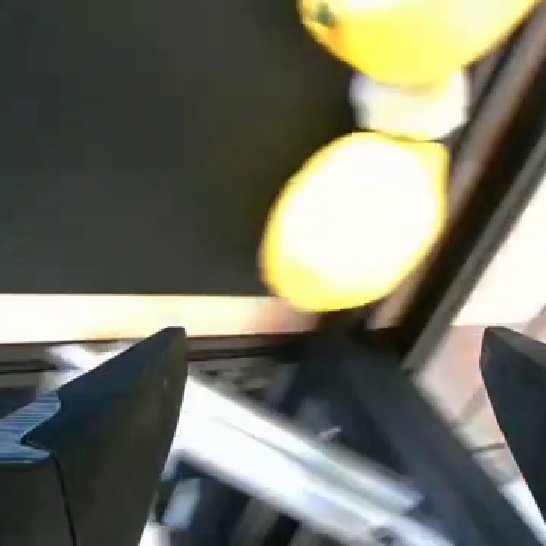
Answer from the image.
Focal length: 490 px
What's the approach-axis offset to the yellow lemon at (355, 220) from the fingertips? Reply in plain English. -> Close to 62mm.
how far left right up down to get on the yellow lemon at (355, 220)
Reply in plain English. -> 7mm to the right and 15mm up in the gripper's own frame.
